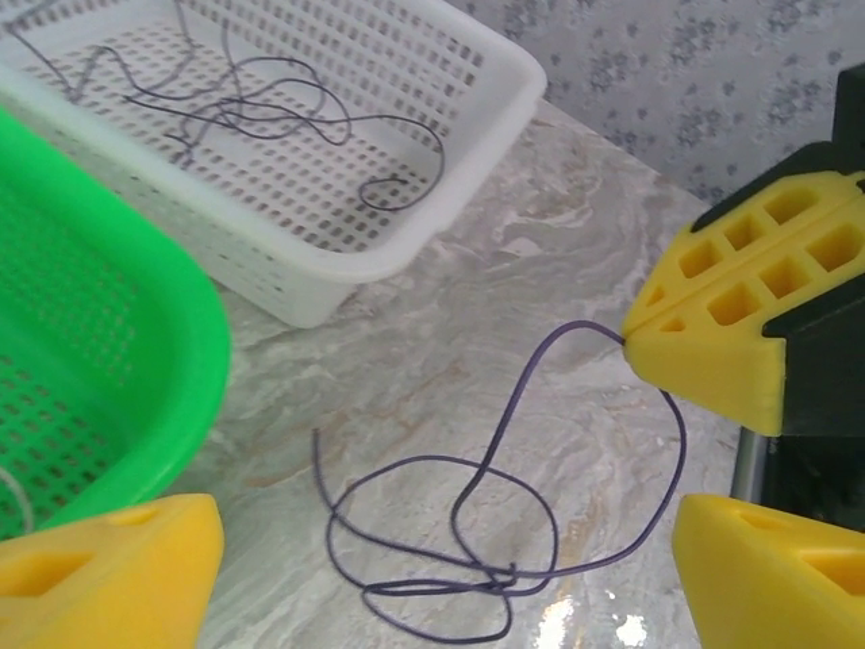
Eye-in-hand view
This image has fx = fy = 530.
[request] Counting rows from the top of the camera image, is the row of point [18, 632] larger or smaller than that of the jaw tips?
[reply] larger
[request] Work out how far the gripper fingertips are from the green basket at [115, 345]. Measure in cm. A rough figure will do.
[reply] 19 cm
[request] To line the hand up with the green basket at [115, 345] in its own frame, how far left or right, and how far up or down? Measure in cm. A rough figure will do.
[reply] left: 14 cm, then down: 3 cm
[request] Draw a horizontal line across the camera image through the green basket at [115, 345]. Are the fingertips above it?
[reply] no
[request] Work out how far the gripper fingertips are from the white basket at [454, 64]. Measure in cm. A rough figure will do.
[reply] 36 cm
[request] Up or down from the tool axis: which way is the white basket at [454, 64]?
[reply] up
